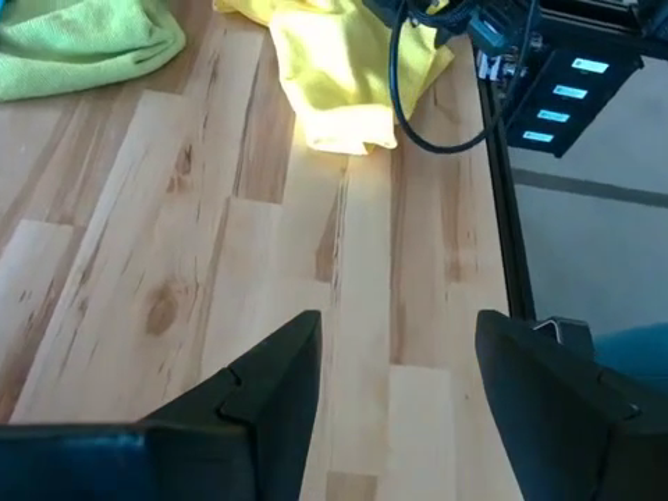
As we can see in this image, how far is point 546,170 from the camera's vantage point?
1591 millimetres

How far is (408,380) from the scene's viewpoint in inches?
11.91

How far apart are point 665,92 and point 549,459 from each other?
248.7 centimetres

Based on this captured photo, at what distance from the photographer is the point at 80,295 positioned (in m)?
0.304

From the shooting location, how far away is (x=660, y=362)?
0.593 m

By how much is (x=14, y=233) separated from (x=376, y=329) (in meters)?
0.257

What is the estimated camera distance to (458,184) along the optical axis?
398mm

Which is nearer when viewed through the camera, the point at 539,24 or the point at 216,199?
the point at 216,199

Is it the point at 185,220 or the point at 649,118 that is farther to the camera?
the point at 649,118

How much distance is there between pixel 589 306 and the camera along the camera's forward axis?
4.285 feet

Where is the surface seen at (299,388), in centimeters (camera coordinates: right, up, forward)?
(-0.6, -2.5, 8.1)

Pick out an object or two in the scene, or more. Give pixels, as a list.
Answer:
- dark cable (395,99)

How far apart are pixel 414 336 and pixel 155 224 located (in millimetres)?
205

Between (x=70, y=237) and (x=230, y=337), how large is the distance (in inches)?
5.28

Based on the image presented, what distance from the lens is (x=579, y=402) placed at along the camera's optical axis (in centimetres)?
6.3

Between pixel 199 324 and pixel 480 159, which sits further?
pixel 480 159

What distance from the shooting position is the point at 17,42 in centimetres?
38.0

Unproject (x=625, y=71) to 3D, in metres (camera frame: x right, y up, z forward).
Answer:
(0.372, 0.228, 0.547)
